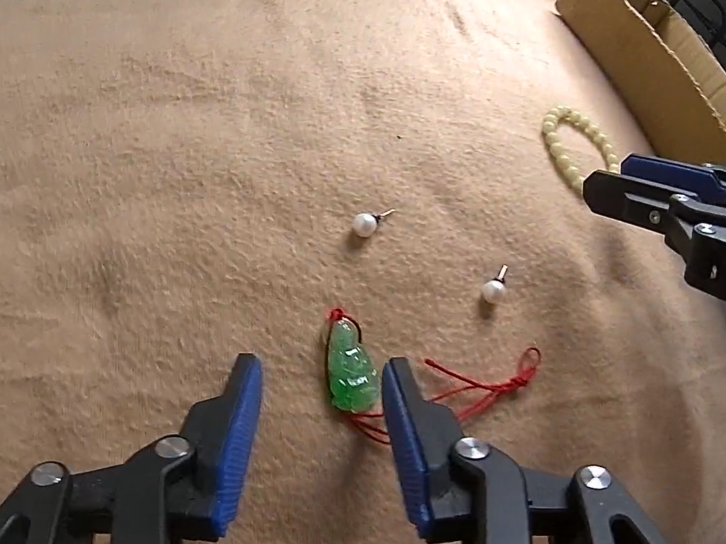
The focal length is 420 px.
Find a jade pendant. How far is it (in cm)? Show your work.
Location: (352, 374)
Opposite edges: (345, 320), (358, 412)
Size in the image = √((358 - 345)² + (412 - 320)²) = 93 px
Actual size ≈ 3.0 cm
Distance = focal length × actual size / size in the image = 420 × 3.0 / 93 = 13.5 cm
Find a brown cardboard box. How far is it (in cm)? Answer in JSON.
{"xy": [608, 18], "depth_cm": 22.2}
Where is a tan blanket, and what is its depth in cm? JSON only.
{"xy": [93, 173], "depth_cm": 14.2}
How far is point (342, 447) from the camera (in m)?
0.122
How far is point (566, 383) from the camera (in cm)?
14.3
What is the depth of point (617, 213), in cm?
14.3
